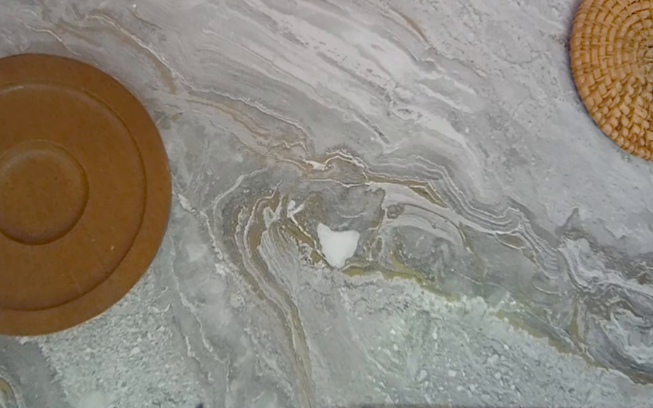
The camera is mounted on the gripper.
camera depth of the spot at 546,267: 0.269m
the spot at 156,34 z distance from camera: 0.220m
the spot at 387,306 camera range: 0.245m
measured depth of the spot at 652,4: 0.291m
